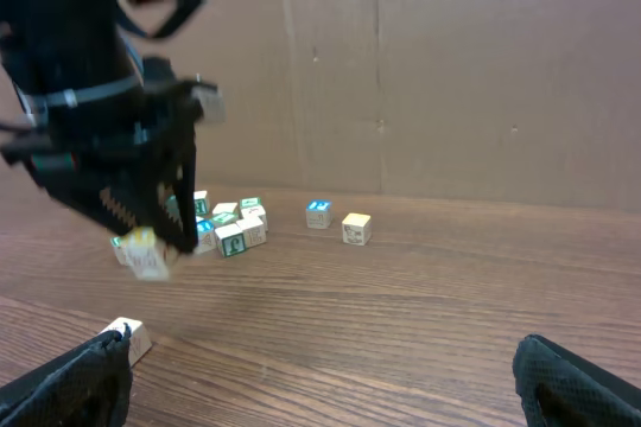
<question>Taking image rows numbered from the top, is the row of the pale cube @ [140, 343] minus the row of the spoon-marked cube @ [230, 236] negative or positive?</question>
<answer>Positive</answer>
<question>In which direction, leftward or rightward from the camera, would a sideways sweep of the pale cube @ [140, 343] bring it into contact with the small cube @ [356, 223]?</question>
<answer>Rightward</answer>
<question>In a NumPy image array indexed as img[row, col] with row 0 at the top, is the row index of the pale cube @ [140, 343] larger than that of the spoon-marked cube @ [230, 236]?</question>
<answer>Yes</answer>
<question>On a round trip from its current spot to the pale cube @ [140, 343] and back, does the gripper's return leg head left in the camera view?</question>
<answer>No</answer>
<question>If you cropped inward from the left edge of this photo, which would be cut off first, the small cube @ [356, 223] or the spoon-marked cube @ [230, 236]?</question>
<answer>The spoon-marked cube</answer>
